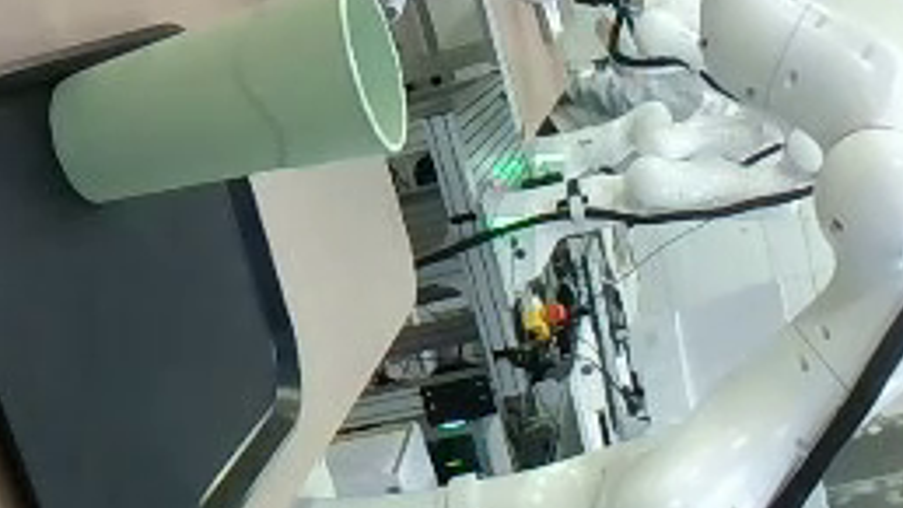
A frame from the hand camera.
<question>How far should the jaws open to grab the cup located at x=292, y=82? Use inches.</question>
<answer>Close to 2.7 inches.</answer>
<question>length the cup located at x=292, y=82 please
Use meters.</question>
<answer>Estimated 0.171 meters.</answer>
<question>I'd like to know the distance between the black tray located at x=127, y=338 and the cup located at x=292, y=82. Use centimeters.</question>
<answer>About 16.6 centimeters, straight-line.</answer>
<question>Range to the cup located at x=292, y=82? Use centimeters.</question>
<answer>About 54.9 centimeters from the camera.</answer>
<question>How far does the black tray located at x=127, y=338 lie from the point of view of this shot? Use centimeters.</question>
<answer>Its depth is about 63.3 centimeters.</answer>
